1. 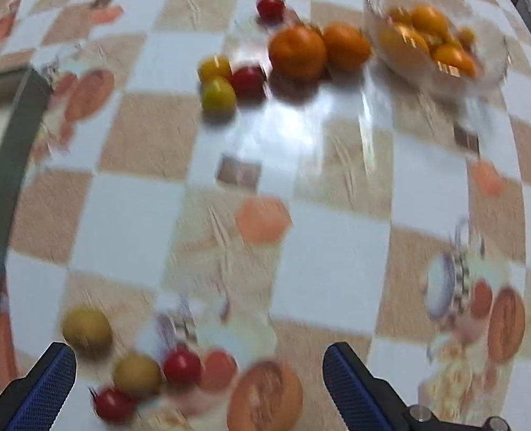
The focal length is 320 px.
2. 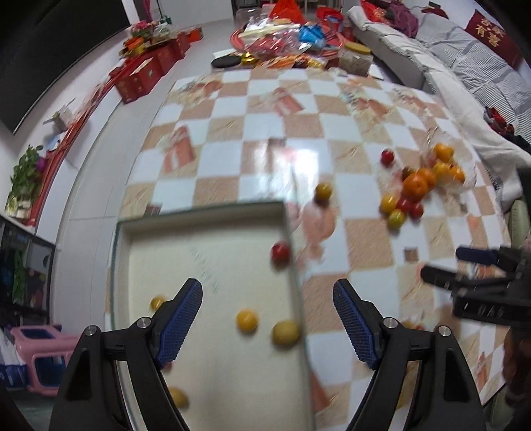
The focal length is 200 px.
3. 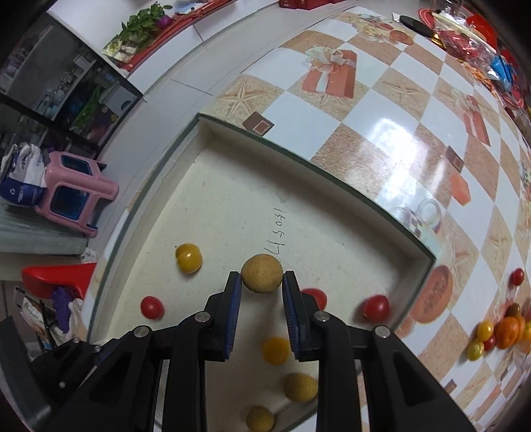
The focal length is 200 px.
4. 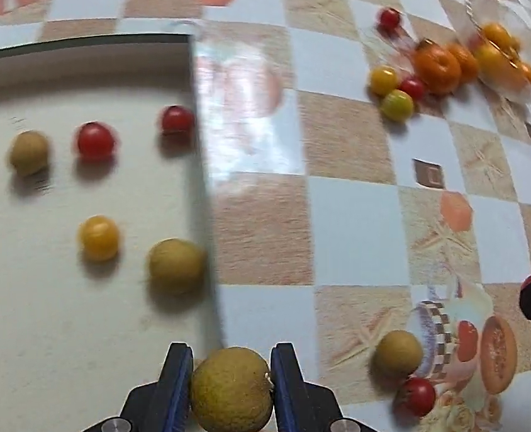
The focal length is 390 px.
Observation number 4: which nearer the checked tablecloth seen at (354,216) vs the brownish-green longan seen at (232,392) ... brownish-green longan
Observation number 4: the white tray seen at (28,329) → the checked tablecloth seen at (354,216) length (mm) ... 193
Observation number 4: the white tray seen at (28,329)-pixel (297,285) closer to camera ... white tray seen at (28,329)
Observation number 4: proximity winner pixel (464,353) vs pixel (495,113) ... pixel (464,353)
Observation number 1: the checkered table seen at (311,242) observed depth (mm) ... 181
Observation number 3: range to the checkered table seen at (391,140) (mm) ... 144
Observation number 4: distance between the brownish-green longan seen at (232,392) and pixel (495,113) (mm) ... 339
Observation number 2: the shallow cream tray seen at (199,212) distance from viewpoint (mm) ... 214
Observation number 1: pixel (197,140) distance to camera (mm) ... 197
